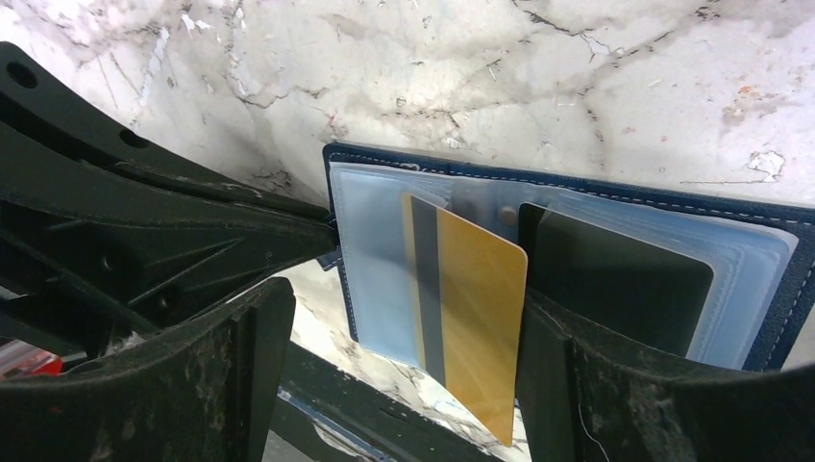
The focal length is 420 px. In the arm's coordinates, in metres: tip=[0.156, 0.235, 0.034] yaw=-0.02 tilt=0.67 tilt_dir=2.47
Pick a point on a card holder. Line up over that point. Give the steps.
Card holder: pixel (480, 192)
Going straight down, the gripper lands at: (411, 272)
Gap right in the picture ≈ 0.020 m
Gap up in the picture ≈ 0.033 m
Picture right, in the arm's axes = (cos(yaw), sin(yaw)) = (cos(-0.02), sin(-0.02)) = (1.000, -0.020)
Picture up, in the arm's axes = (-sin(yaw), cos(yaw)) = (0.020, 1.000)
Move = gap right * picture right + gap up * picture up = 0.020 * (1.000, -0.020) + 0.033 * (0.020, 1.000) = (0.021, 0.033) m
Goal = tip + move = (0.156, 0.235) + (0.021, 0.033) = (0.177, 0.268) m
Distance to move = sqrt(0.021^2 + 0.033^2) = 0.039 m
Lined up before the move (within 0.02 m)? 0.039 >= 0.02, so no
